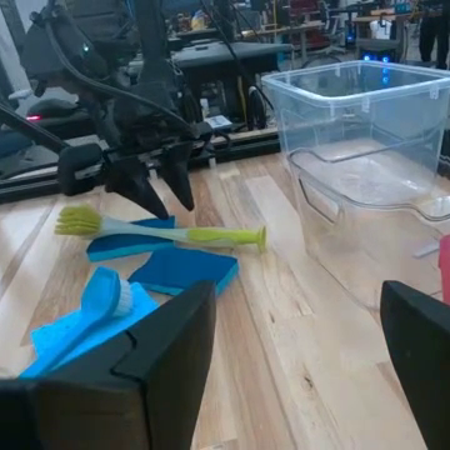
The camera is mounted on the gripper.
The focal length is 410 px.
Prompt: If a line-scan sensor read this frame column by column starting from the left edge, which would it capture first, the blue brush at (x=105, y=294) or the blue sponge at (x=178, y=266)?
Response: the blue brush

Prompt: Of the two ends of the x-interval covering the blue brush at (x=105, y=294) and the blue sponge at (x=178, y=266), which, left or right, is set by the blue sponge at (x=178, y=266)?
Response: right

